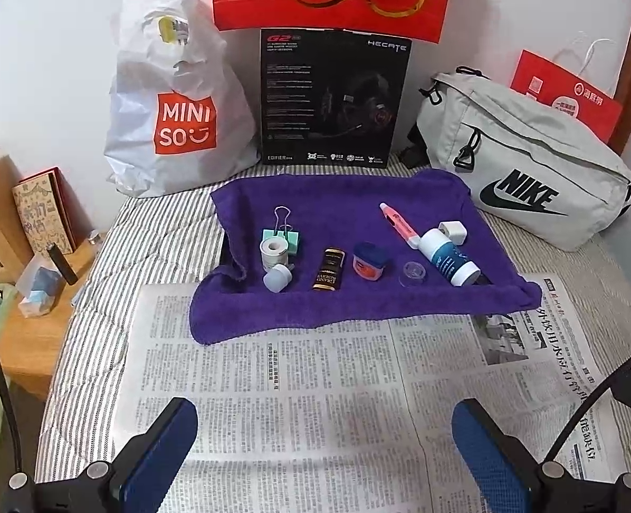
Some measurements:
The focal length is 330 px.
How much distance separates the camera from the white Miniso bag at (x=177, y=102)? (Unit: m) The white Miniso bag at (x=177, y=102) sits about 0.358m away.
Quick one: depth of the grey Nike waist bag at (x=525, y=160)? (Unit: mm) Estimated at 394mm.
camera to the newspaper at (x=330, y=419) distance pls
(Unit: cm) 24.4cm, roughly.
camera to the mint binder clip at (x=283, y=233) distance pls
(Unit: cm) It's about 37.1cm away.
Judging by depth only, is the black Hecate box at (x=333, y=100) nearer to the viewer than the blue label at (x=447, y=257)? nope
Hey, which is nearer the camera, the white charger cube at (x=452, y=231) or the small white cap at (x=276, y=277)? The small white cap is nearer the lens.
